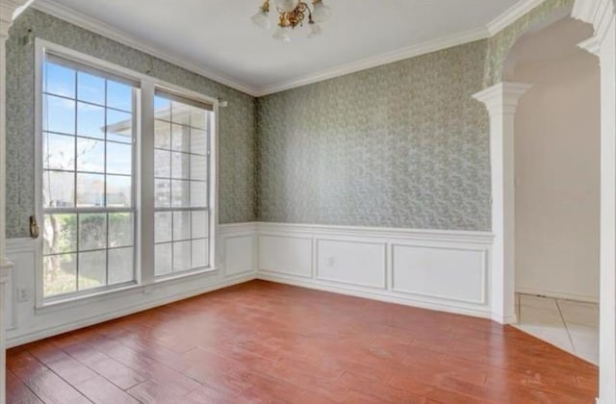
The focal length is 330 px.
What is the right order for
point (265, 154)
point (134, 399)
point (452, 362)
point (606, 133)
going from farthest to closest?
point (265, 154), point (452, 362), point (134, 399), point (606, 133)

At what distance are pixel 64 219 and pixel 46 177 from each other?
39 centimetres

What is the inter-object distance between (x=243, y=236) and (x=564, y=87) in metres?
4.41

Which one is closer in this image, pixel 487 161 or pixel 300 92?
pixel 487 161

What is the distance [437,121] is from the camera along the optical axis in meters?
3.47

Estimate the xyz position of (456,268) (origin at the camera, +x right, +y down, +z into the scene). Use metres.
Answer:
(1.54, 0.69, 3.37)

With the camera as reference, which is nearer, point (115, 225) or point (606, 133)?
point (606, 133)

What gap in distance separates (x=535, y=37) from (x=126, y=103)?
13.8ft

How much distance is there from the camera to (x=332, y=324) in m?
3.09

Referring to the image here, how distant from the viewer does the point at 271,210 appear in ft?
15.6

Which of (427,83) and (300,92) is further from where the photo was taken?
(300,92)

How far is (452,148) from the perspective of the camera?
3383 millimetres

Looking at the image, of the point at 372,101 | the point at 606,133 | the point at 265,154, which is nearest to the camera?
the point at 606,133

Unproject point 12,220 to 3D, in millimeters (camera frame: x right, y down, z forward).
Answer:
(-2337, 149, 2578)

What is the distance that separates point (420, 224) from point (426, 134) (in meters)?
0.99

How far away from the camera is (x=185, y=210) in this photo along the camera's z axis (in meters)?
3.96

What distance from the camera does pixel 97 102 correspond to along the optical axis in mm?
3148

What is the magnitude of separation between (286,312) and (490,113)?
2868 mm

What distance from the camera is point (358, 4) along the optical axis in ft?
8.96

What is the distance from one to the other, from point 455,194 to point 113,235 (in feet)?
11.6

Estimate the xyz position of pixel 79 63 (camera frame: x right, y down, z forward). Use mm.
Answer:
(-2096, -1275, 2984)

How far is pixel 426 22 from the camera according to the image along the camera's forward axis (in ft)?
9.96

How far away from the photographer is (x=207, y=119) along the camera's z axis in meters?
4.24
